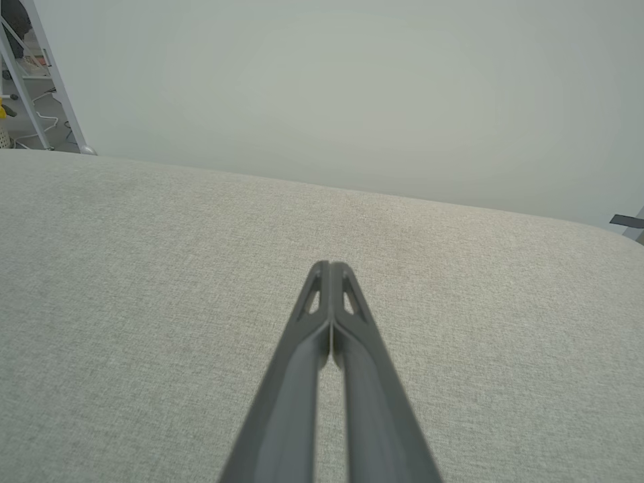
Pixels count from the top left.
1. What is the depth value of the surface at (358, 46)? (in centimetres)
51.9 centimetres.
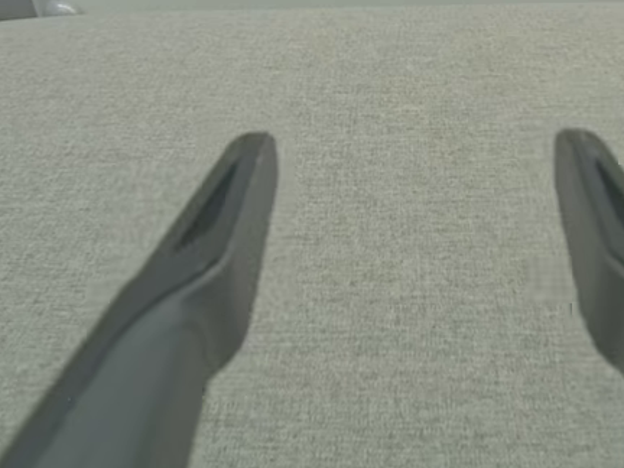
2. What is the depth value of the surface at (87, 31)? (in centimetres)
41.0 centimetres.
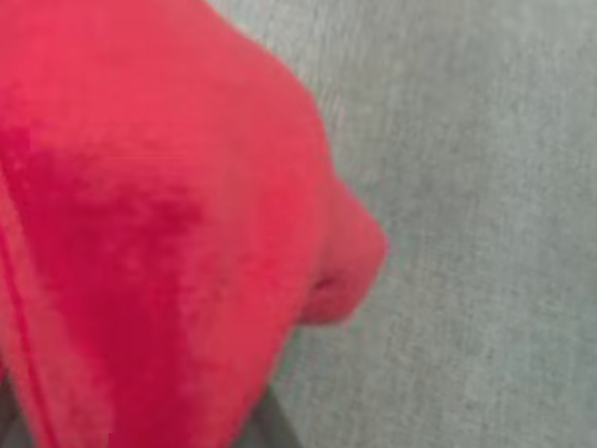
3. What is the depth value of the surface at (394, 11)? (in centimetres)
19.6 centimetres.
